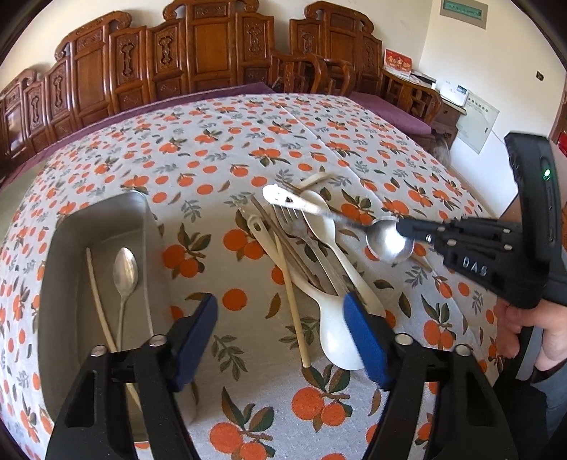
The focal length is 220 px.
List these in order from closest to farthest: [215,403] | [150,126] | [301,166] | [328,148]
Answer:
[215,403]
[301,166]
[328,148]
[150,126]

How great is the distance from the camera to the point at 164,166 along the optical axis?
298mm

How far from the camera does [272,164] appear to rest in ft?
1.034

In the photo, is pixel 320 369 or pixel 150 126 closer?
pixel 320 369

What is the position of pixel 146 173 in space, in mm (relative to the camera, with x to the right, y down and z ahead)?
(-208, -88, 286)

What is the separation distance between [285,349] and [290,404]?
0.151ft

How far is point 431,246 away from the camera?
9.54 inches

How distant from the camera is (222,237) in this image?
0.726ft

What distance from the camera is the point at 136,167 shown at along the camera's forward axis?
29.6 centimetres

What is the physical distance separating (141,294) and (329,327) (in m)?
0.166

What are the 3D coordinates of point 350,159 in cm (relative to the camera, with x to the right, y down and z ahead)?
(11.3, -12.1, 35.3)

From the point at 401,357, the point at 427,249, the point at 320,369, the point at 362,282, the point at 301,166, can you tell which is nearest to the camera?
the point at 401,357

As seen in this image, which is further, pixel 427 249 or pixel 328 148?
pixel 328 148

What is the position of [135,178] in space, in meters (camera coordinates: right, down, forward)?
(-0.225, -0.081, 0.277)

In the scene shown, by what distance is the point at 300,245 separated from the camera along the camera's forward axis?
0.735ft

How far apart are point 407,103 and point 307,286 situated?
1463 millimetres

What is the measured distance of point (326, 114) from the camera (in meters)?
0.502

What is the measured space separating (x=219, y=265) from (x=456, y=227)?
0.225 m

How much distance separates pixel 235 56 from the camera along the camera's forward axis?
3.004 ft

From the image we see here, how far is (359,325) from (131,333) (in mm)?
179

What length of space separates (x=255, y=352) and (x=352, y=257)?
0.133 metres

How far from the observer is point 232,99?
1.739ft

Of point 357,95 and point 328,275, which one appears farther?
point 357,95
